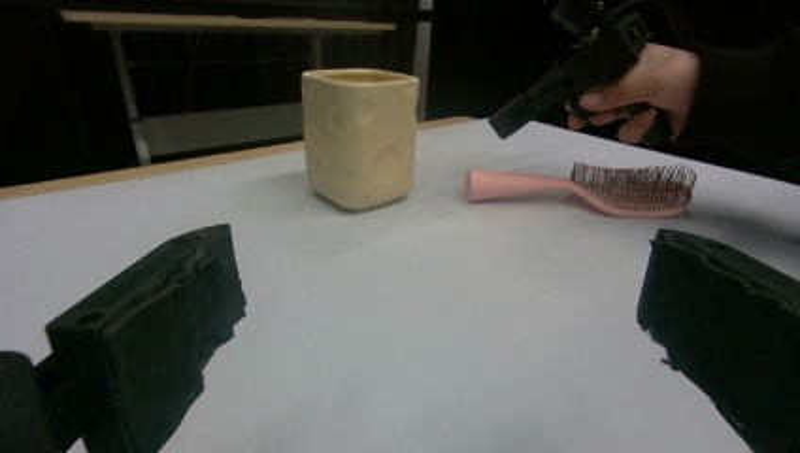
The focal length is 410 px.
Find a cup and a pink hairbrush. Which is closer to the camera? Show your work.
Cup: at (359, 100), depth ≈ 31.4 cm
Pink hairbrush: at (629, 193), depth ≈ 40.1 cm
Depths: 31.4 < 40.1
Answer: cup
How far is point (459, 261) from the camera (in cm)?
30.3
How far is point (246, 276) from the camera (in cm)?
27.1
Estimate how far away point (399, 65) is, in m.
2.30
